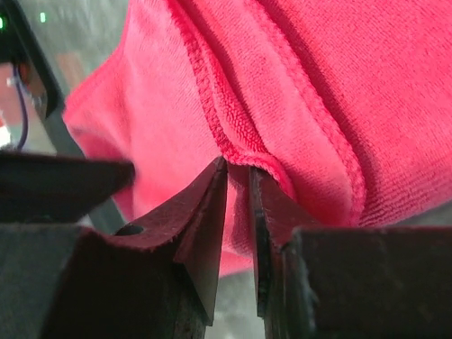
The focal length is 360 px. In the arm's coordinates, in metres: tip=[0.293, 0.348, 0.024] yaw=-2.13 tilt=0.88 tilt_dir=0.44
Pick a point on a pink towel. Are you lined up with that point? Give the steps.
Pink towel: at (339, 49)
Where the gripper would land, going straight down: (237, 165)
Gap right in the picture ≈ 0.041 m
Gap up in the picture ≈ 0.055 m
Picture right, in the arm's axes = (cos(yaw), sin(yaw)) = (cos(-2.13), sin(-2.13)) = (-0.531, -0.848)
Picture up, in the arm's axes = (-sin(yaw), cos(yaw)) = (0.848, -0.531)
Move = gap right × picture right + gap up × picture up = 0.041 × (-0.531, -0.848) + 0.055 × (0.848, -0.531) = (0.025, -0.064) m
Target = tip + move = (0.293, 0.348) + (0.025, -0.064) = (0.318, 0.284) m
Distance to move = √(0.025² + (-0.064)²) = 0.069 m
Lined up (within 0.02 m)? 0.069 ≥ 0.02, so no
